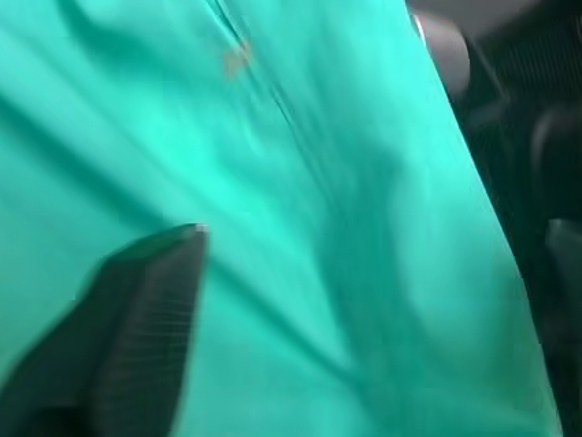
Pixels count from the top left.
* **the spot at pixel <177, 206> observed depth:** 0.11 m
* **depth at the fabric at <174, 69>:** 0.12 m
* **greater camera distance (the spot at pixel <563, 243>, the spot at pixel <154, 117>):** The spot at pixel <154, 117>
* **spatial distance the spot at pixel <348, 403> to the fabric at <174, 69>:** 0.08 m
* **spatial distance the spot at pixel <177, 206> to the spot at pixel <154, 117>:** 0.02 m
